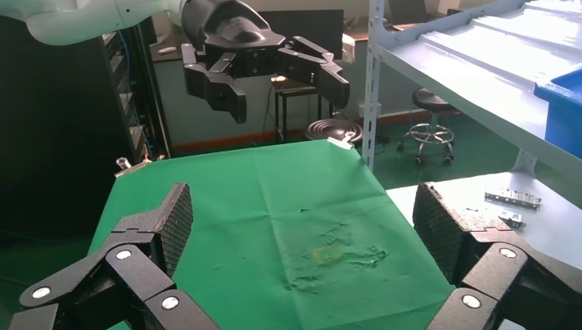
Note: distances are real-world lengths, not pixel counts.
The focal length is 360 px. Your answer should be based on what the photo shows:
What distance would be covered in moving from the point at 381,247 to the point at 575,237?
1.630 feet

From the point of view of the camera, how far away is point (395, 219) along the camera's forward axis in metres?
0.70

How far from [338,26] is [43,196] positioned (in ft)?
5.92

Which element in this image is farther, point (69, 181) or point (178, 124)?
point (178, 124)

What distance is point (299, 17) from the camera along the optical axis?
82.40 inches

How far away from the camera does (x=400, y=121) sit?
2.98 m

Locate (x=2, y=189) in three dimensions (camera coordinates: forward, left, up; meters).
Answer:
(1.575, 1.306, -0.112)

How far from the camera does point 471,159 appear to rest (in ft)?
8.25

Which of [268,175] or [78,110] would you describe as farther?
[78,110]

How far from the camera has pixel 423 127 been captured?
9.337 ft

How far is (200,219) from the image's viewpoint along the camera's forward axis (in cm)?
70.8

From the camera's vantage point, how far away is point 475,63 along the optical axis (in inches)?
23.07

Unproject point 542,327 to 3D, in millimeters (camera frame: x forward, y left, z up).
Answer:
(94, -67, -43)

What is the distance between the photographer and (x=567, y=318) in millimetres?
89

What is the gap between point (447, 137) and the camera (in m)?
2.65

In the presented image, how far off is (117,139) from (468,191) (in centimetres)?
142.3

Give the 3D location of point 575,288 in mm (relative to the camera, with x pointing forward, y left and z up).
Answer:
(88, -70, -30)

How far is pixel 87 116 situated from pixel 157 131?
60.3 cm

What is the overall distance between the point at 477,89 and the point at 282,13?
178.5 centimetres

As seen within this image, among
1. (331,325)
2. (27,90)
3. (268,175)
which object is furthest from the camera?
(27,90)

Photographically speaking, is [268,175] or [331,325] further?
[268,175]

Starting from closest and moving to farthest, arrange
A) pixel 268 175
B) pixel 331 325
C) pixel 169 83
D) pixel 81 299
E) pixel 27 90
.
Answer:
pixel 81 299 < pixel 331 325 < pixel 268 175 < pixel 27 90 < pixel 169 83

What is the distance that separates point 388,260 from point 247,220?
0.900 feet
